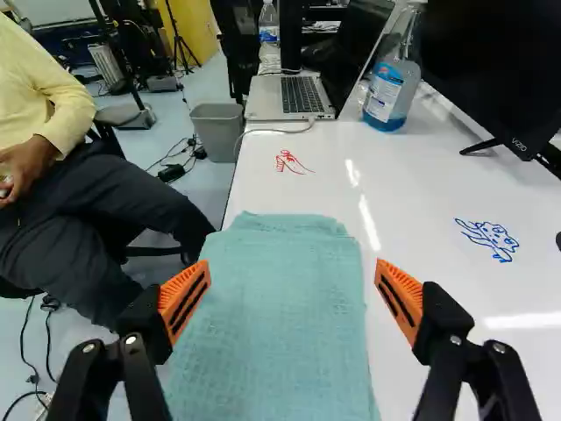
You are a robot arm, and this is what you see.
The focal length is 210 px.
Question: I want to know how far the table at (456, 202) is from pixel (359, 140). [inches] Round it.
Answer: around 9 in

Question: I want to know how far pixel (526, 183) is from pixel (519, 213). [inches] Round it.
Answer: around 4 in

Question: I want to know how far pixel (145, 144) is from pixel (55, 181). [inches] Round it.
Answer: around 67 in

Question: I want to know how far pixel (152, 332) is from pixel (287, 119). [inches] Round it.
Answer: around 20 in

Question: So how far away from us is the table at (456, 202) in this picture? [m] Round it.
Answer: around 0.33 m

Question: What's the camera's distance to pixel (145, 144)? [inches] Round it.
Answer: around 77 in

